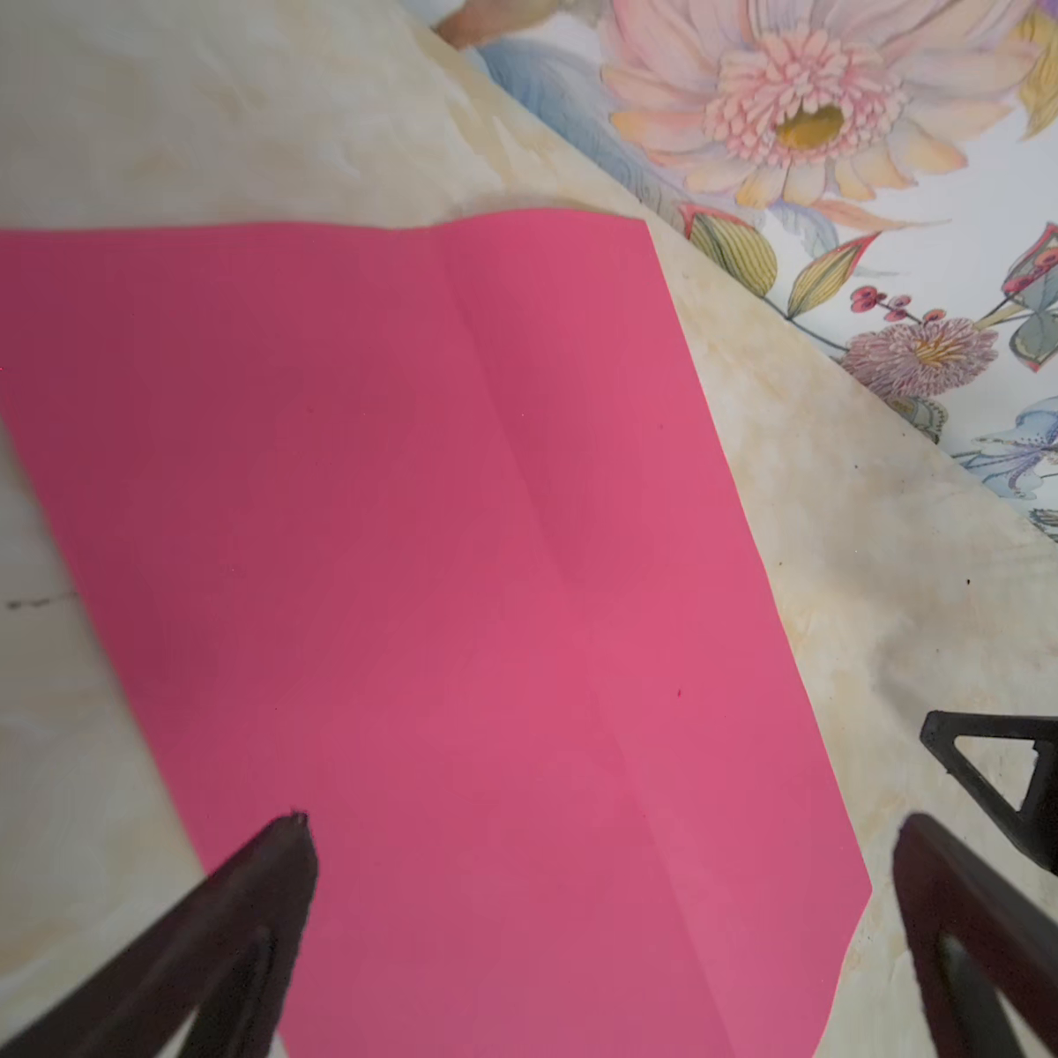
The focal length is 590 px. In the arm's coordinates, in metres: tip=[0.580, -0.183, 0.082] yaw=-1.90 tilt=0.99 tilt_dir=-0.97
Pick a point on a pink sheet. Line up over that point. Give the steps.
Pink sheet: pixel (369, 450)
Going straight down, the gripper lands at: (418, 797)
Offset right in the picture ≈ -0.021 m
Offset up in the picture ≈ 0.079 m
Picture right, in the arm's axes = (cos(yaw), sin(yaw)) = (cos(-1.90), sin(-1.90)) = (-0.323, -0.946)
Picture up, in the arm's axes = (-sin(yaw), cos(yaw)) = (0.946, -0.323)
Move = offset right · picture right + offset up · picture up = -0.021 · (-0.323, -0.946) + 0.079 · (0.946, -0.323) = (0.082, -0.006) m
New position = tip + move = (0.580, -0.183) + (0.082, -0.006) = (0.662, -0.189) m
Length of the move = √(0.082² + (-0.006)²) = 0.082 m
Lined up before the move (within 0.02 m)? 0.082 ≥ 0.02, so no
